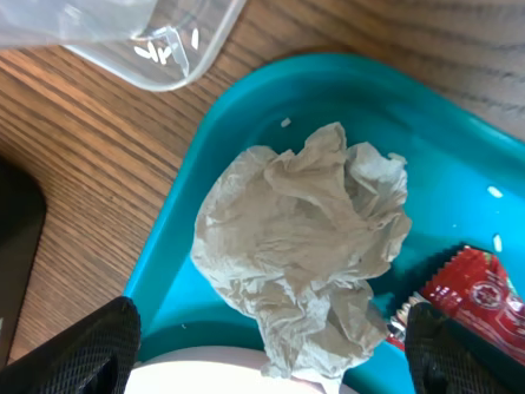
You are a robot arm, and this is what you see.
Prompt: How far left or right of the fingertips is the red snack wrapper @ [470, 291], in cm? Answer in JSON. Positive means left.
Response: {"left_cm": -6.7}

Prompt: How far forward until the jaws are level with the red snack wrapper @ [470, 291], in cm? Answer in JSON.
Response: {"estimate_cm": 2.8}

